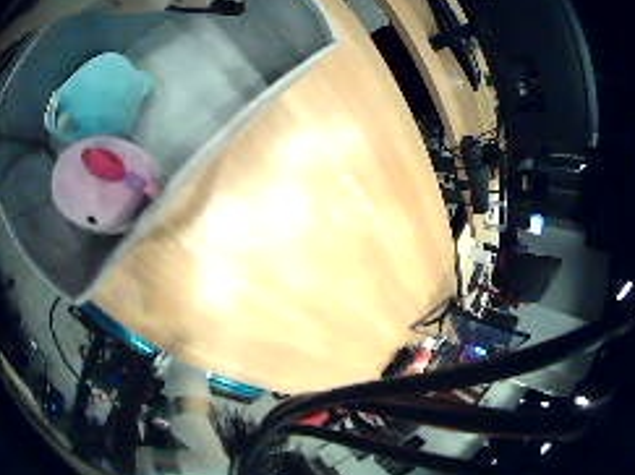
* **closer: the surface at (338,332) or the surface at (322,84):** surface at (322,84)
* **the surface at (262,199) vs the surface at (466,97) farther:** surface at (466,97)
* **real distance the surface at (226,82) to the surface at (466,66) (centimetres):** 76.2
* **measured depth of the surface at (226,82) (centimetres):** 19.6
